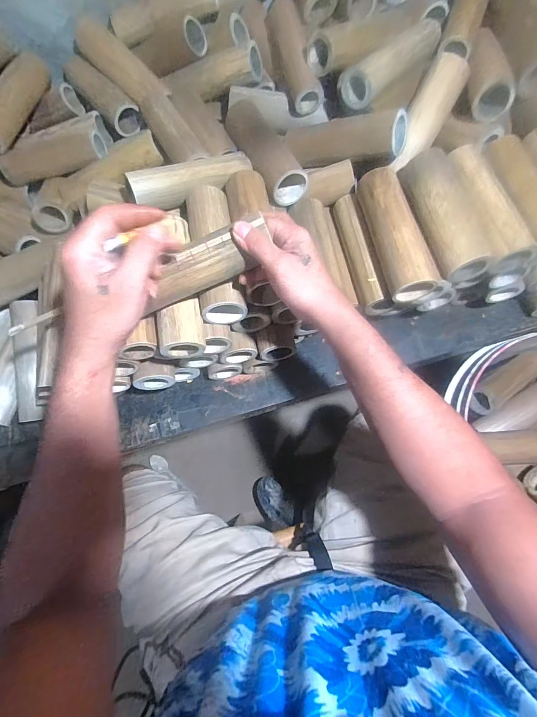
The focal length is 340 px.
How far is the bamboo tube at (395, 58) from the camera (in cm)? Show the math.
Endpoints: (340, 98), (441, 31)
Physical span ~ 18.0 cm
Span in pixels = sqrt((441 - 340)**2 + (98 - 31)**2) = 121 px
Distance = focal length * physical span / span in pixels = 340 * 18.0 / 121 = 50.6 cm
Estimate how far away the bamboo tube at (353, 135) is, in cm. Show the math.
Endpoints: (286, 145), (406, 126)
Physical span ~ 18.3 cm
Span in pixels = sqrt((406 - 286)**2 + (145 - 126)**2) = 121 px
Distance = focal length * physical span / span in pixels = 340 * 18.3 / 121 = 51.4 cm
